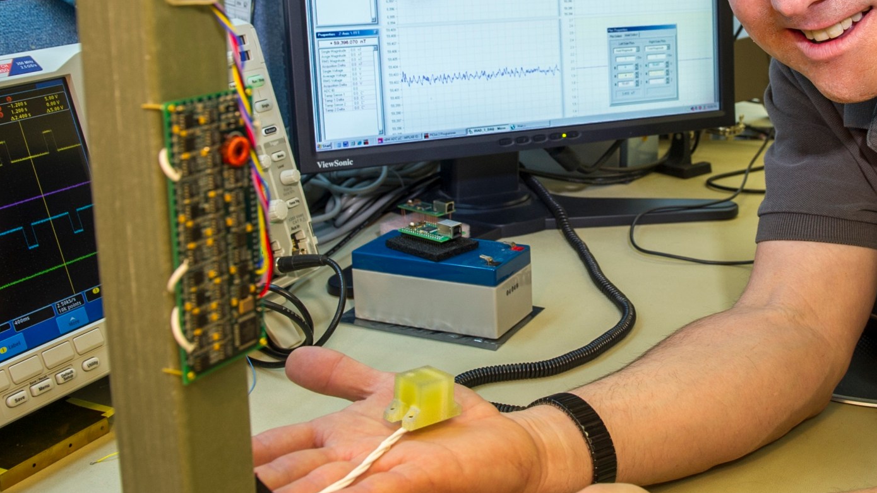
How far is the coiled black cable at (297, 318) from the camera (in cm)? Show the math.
Edge pixels: (309, 254), (282, 367)
Physical size ≈ 11.3 cm
Apparent size = √((309 − 282)² + (367 − 254)²) = 116 px
Focal length ≈ 950 px
Depth = focal length × physical size ÷ apparent size = 950 × 11.3 ÷ 116 = 92.5 cm
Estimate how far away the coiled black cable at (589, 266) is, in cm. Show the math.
Edge pixels: (530, 174), (462, 385)
Physical size ≈ 20.5 cm
Apparent size = √((530 − 462)² + (385 − 174)²) = 222 px
Depth = focal length × physical size ÷ apparent size = 950 × 20.5 ÷ 222 = 87.7 cm
